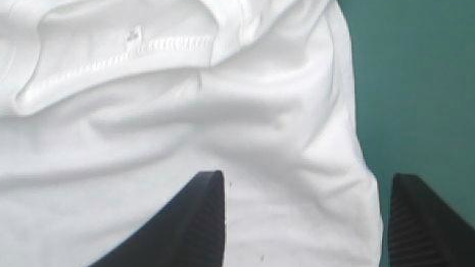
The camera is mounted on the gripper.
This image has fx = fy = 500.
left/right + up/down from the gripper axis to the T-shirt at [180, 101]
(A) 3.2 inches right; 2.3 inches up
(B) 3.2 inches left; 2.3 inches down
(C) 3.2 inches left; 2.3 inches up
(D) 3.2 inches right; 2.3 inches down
B
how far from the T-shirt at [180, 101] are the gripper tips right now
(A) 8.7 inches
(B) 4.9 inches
A
